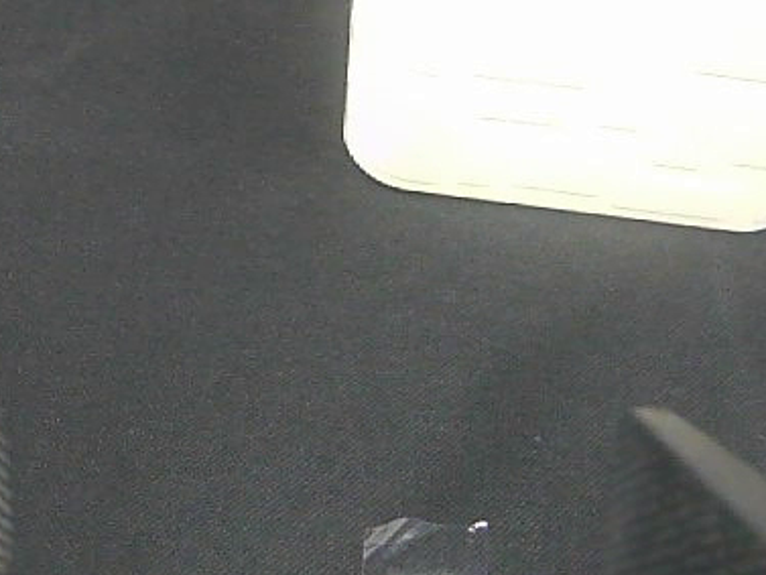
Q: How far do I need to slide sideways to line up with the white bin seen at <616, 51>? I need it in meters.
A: 0.121 m to the right
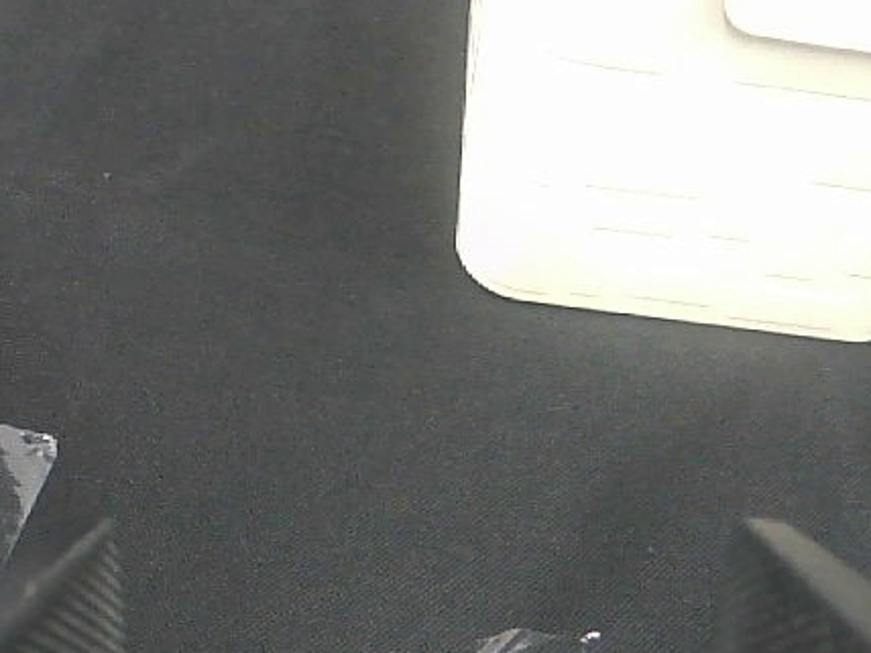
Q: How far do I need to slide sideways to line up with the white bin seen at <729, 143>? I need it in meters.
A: 0.118 m to the right
